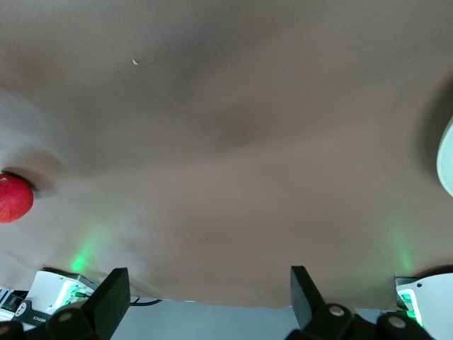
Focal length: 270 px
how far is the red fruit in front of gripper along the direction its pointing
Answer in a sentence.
The along-axis distance from the fingertips to the red fruit works out to 10.4 inches.

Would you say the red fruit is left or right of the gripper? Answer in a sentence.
In the photo, the red fruit is found to the left of the gripper.

